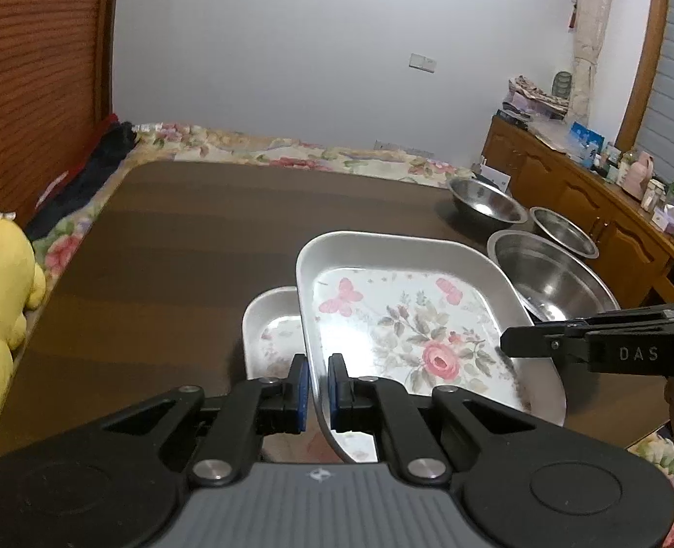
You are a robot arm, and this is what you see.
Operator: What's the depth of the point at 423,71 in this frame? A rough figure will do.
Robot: 189 cm
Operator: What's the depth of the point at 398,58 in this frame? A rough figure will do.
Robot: 183 cm
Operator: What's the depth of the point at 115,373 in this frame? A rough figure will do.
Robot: 20 cm
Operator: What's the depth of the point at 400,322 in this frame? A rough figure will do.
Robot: 21 cm
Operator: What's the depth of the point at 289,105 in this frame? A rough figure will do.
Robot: 193 cm
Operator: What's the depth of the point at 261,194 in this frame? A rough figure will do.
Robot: 43 cm
